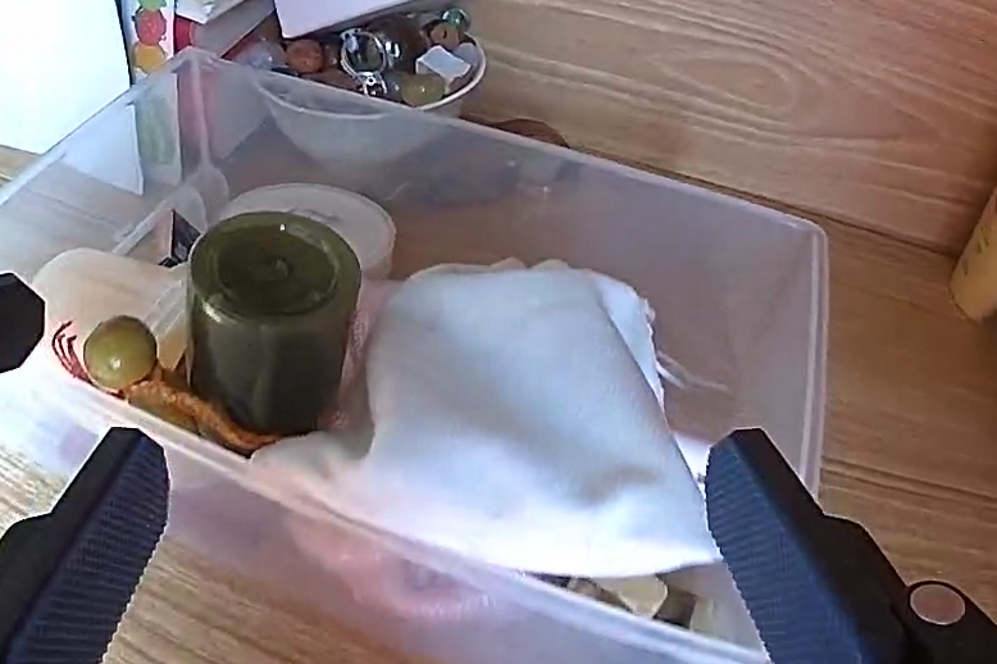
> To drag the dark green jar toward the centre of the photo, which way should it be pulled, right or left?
right
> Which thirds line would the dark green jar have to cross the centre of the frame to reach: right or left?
right
